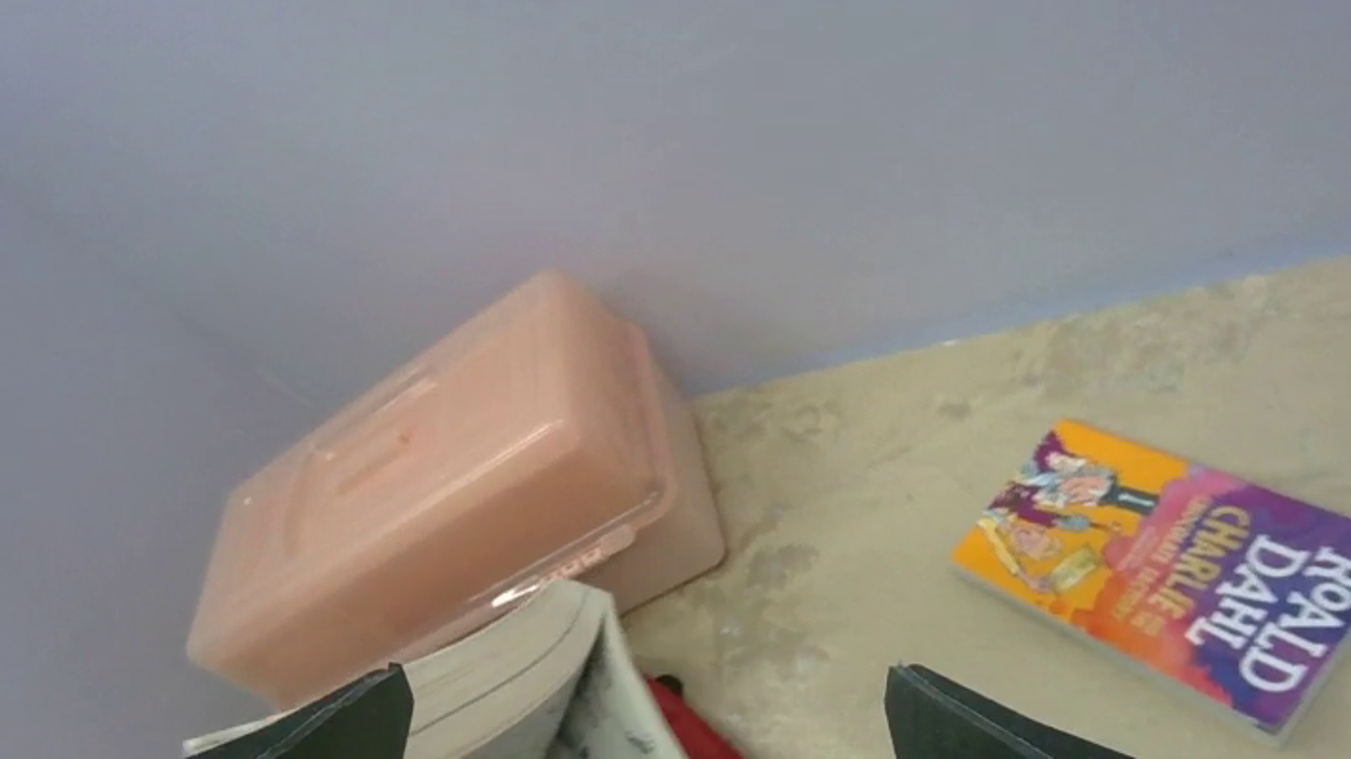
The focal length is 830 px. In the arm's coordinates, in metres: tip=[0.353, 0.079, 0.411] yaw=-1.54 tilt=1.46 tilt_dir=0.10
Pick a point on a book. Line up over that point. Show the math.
Book: at (1194, 569)
Going straight down, the gripper lands: below the picture
Error right in the picture ≈ 0.114 m
Error up in the picture ≈ 0.182 m
Picture right, in the arm's axes = (cos(yaw), sin(yaw)) = (cos(-1.54), sin(-1.54)) = (0.031, -1.000)
Picture up, in the arm's axes = (-sin(yaw), cos(yaw)) = (1.000, 0.031)
Move = error right * picture right + error up * picture up = 0.114 * (0.031, -1.000) + 0.182 * (1.000, 0.031) = (0.186, -0.108) m
Goal = tip + move = (0.353, 0.079) + (0.186, -0.108) = (0.539, -0.029) m
Length of the move = sqrt(0.186^2 + (-0.108)^2) = 0.215 m
Already lined up (within 0.02 m)? 0.215 >= 0.02, so no
